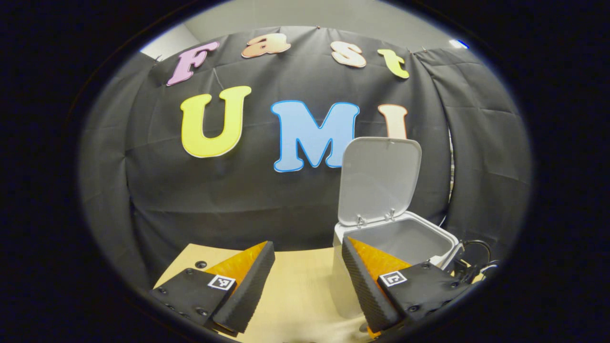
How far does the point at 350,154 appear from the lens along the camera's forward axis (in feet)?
0.87

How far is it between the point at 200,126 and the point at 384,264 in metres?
0.74

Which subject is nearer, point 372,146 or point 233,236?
point 372,146

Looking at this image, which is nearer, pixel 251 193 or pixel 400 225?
pixel 400 225

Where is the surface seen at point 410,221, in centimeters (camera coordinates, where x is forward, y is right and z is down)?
(32.2, 28.9, 14.1)

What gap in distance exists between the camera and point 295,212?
644 millimetres

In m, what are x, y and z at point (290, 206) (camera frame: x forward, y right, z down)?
(0.636, -0.057, 0.147)

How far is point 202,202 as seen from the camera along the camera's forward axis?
56.9cm

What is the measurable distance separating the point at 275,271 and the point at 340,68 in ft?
3.54

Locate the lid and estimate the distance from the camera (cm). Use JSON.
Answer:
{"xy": [379, 178], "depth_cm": 29.1}

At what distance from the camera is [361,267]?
0.264 ft

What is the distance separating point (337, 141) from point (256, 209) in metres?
0.48

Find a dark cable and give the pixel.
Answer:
(488, 248)

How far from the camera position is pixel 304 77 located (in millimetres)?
565

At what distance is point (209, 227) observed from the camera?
0.59 meters

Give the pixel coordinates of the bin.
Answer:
(410, 240)

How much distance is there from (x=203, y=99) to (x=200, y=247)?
2.672 feet

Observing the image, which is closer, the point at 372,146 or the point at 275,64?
the point at 372,146

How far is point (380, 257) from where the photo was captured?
0.302 ft

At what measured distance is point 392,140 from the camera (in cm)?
26.1
